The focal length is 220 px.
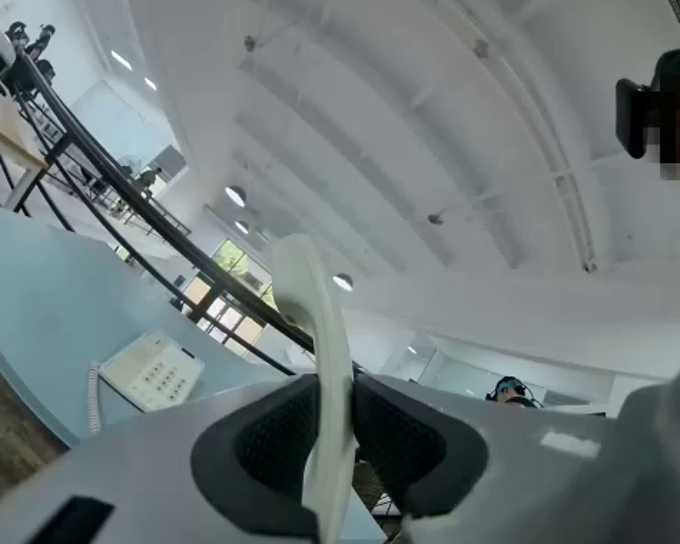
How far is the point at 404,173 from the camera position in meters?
3.322

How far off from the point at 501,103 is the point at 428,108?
881 millimetres

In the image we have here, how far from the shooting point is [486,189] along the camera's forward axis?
99.15 inches

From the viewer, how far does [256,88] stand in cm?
337.4

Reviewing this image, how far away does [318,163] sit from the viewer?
14.197ft

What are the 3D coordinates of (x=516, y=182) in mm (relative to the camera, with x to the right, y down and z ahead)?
(2214, -1105, 2145)

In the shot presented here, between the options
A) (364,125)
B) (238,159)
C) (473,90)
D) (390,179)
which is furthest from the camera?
(238,159)

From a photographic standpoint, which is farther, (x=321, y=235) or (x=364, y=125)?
(x=321, y=235)

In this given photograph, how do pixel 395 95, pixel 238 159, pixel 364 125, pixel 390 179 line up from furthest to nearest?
pixel 238 159 > pixel 390 179 > pixel 364 125 > pixel 395 95

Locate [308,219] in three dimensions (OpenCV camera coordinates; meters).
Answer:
(-0.900, -1.495, 6.011)

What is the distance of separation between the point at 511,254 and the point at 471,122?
213.5cm

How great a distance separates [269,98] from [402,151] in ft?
9.564

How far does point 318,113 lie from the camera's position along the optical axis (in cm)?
330.5

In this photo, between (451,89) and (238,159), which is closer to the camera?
(451,89)

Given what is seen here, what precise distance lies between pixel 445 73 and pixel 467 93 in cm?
32.0

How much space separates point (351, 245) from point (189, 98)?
5.049 m

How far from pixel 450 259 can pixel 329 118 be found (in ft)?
11.549

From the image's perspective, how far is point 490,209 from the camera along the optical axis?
2.671 metres

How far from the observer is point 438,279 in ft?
14.358

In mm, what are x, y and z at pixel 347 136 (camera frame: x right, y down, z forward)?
(129, -2378, 3399)

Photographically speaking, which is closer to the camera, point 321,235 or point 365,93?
point 365,93

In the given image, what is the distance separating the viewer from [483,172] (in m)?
2.364

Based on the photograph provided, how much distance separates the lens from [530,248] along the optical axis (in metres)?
2.662
